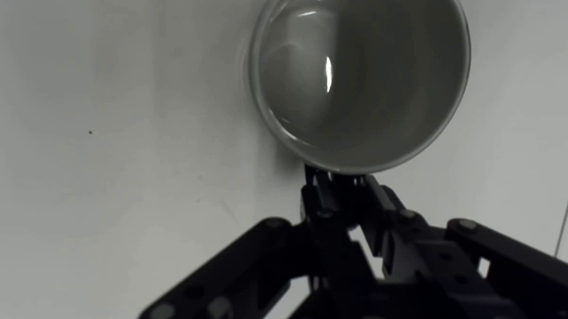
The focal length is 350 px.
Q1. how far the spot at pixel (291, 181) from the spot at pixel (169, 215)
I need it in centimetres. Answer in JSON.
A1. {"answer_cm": 8.8}

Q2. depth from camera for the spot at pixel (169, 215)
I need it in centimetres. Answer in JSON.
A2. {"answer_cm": 24.1}

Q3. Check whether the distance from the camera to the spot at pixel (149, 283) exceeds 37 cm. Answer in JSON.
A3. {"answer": false}

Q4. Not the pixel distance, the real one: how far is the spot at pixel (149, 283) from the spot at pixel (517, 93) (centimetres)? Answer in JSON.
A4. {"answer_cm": 29.6}

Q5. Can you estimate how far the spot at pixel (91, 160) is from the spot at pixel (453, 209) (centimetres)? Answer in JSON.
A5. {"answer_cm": 25.9}

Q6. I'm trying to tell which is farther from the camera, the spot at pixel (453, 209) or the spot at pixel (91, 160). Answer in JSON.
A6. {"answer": "spot at pixel (453, 209)"}

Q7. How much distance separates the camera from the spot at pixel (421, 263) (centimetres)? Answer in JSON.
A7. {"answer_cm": 9.7}

